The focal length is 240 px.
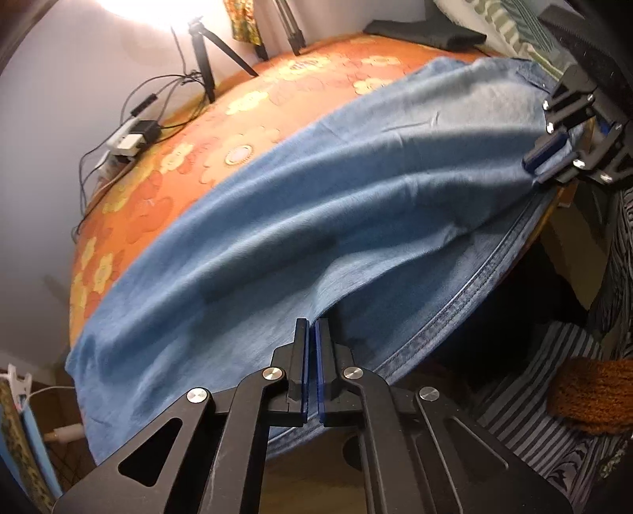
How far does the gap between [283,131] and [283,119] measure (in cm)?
2.9

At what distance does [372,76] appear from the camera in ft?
0.94

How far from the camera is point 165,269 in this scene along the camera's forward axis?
192mm

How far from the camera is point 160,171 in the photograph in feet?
1.01

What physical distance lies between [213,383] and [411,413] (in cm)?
11.8

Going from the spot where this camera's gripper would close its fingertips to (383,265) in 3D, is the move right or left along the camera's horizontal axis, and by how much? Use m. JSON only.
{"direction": "right", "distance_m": 0.039}

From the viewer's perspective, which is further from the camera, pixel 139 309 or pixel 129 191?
pixel 129 191

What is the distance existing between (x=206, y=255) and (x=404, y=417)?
169 mm

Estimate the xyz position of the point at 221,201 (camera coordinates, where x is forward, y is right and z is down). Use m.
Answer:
(0.184, -0.073, -0.050)

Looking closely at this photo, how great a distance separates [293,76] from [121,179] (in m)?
0.39

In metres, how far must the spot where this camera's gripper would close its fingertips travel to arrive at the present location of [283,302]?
0.02

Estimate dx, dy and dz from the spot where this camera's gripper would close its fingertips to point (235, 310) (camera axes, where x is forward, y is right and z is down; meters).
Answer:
(0.019, -0.048, -0.004)

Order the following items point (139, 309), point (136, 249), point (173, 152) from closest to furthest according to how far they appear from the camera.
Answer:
point (139, 309) → point (136, 249) → point (173, 152)

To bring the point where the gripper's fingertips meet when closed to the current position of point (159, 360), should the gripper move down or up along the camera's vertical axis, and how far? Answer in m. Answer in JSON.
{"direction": "down", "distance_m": 0.038}

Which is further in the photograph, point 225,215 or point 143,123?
point 143,123

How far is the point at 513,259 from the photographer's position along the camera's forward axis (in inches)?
4.47

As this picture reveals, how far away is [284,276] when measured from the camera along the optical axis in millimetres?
149

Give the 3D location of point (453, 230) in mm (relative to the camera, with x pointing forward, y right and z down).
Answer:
(129, 86, -20)

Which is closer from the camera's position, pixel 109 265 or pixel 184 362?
pixel 184 362

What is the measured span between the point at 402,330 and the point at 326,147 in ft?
0.57

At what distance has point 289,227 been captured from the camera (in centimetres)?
14.6

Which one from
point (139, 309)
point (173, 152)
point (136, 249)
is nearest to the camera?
point (139, 309)

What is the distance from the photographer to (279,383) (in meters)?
0.07

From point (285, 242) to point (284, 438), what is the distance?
112 millimetres

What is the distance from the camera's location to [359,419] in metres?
0.06

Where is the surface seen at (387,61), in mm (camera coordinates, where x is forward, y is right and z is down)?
(312, 135, -364)

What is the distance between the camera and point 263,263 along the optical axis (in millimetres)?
148
